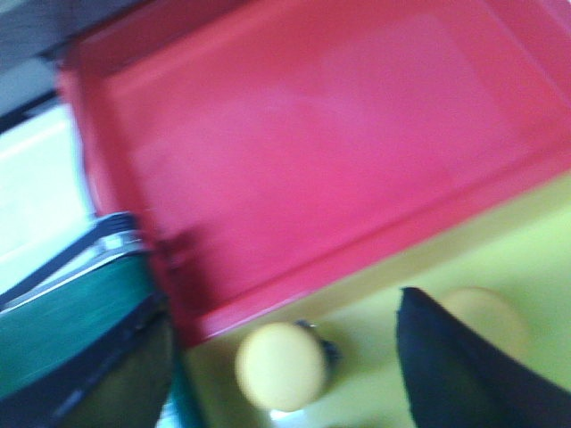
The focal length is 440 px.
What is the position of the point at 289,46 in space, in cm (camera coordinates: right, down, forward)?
(0.5, -12.2, 34.3)

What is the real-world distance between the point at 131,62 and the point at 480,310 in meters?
0.315

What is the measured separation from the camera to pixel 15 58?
31.3 cm

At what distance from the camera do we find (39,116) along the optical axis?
1.241 ft

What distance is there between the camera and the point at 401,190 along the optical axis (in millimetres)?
289

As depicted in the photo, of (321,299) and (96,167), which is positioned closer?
(321,299)

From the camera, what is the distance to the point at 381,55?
323mm

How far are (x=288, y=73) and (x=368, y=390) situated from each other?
0.744 feet

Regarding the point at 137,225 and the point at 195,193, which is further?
the point at 195,193

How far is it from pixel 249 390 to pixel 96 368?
0.132m

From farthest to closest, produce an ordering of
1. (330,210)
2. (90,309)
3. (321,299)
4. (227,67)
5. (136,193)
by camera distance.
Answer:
(227,67)
(136,193)
(330,210)
(321,299)
(90,309)

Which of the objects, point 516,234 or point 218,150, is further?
point 218,150

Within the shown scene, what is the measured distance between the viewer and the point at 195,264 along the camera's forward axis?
0.302 metres

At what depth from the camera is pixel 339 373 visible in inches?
10.30

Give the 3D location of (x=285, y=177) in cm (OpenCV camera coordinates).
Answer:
(0.2, -1.8, 31.1)

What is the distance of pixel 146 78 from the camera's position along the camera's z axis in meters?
0.362

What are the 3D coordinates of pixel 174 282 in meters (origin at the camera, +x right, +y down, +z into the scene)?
(-0.074, 0.054, 0.300)

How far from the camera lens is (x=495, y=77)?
29.8 centimetres

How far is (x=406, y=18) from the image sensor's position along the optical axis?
12.92 inches

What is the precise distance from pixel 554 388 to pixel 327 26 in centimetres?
31.8

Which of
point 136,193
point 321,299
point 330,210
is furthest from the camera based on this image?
point 136,193

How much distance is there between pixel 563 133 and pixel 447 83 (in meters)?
0.078

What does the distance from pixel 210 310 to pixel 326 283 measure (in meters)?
0.086
